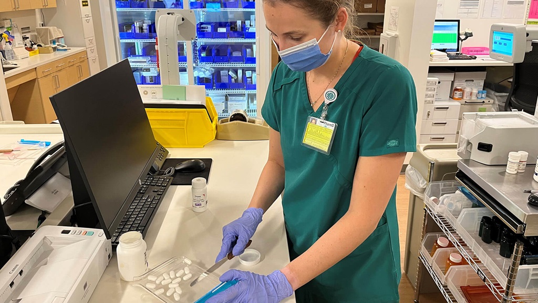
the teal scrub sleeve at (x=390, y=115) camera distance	3.9 ft.
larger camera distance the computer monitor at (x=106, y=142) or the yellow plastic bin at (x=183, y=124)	The yellow plastic bin.
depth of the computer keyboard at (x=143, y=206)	4.8 ft.
